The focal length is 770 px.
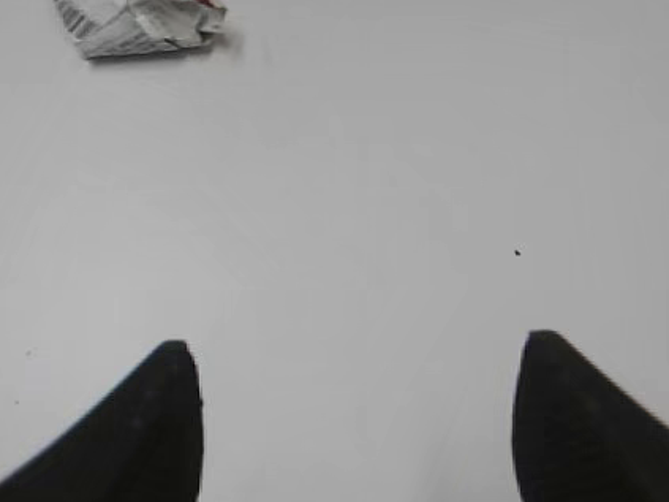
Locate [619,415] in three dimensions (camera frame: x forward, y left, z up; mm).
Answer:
(92, -34, -20)

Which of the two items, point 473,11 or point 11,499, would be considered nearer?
point 11,499

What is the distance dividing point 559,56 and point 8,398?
309mm

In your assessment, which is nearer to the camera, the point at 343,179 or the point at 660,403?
the point at 660,403

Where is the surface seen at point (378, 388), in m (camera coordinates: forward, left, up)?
(0.323, -0.018, -0.057)

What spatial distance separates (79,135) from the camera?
377 millimetres

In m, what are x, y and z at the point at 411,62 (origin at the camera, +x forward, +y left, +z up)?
(0.401, -0.040, 0.098)

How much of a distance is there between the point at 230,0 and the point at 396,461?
0.841 feet

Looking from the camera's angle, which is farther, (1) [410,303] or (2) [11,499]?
(1) [410,303]

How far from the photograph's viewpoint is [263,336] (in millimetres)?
333

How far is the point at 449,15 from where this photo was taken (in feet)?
1.371

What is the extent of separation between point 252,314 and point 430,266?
82mm

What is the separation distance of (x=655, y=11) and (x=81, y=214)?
320 mm

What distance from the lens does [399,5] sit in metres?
0.420

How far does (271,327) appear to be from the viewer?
0.334m

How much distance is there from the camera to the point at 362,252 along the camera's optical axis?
13.81 inches

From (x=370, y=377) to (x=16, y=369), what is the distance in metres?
0.144

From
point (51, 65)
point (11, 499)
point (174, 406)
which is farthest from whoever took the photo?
point (51, 65)

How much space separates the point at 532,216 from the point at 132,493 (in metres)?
0.299

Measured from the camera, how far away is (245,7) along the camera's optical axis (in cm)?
41.7

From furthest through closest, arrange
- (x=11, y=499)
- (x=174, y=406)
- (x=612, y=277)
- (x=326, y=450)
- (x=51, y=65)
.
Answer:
(x=51, y=65)
(x=612, y=277)
(x=326, y=450)
(x=174, y=406)
(x=11, y=499)

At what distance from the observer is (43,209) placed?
35.8cm

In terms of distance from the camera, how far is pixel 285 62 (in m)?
0.400
